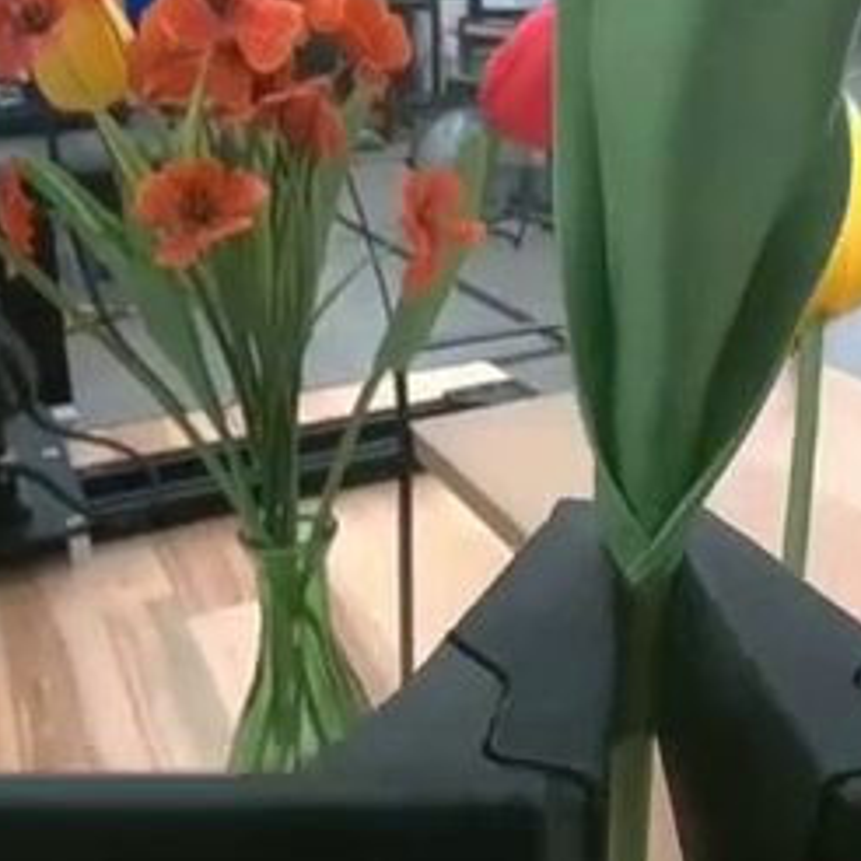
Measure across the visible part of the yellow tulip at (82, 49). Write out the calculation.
Physical size ≈ 2.9 cm
Edge pixels: (82, 1), (82, 110)
Size in pixels = 110 - 1 = 109 px
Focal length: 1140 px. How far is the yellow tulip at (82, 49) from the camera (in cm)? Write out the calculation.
Distance from the camera = focal length · physical size / size in pixels = 1140 · 2.9 / 109 = 30.3 cm
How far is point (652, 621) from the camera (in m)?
0.093
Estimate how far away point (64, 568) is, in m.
0.640
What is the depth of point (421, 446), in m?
0.445
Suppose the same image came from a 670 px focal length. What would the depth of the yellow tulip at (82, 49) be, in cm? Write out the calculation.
Distance from the camera = focal length · physical size / size in pixels = 670 · 2.9 / 109 = 17.8 cm
